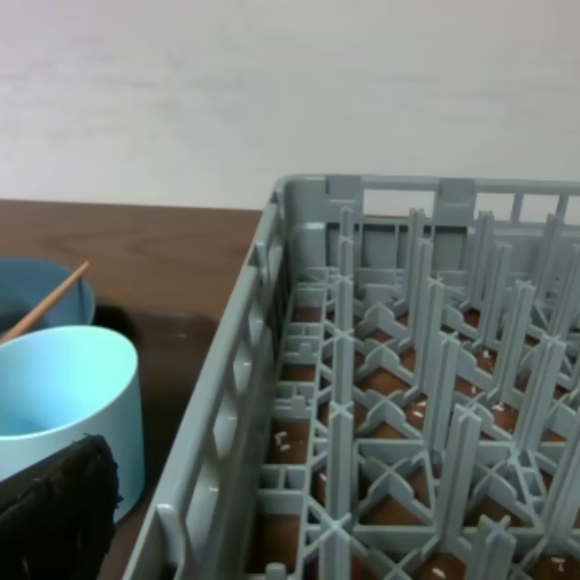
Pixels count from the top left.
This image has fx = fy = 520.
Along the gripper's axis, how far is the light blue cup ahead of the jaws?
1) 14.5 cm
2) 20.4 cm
1)
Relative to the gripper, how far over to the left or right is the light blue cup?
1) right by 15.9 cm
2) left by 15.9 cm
2)
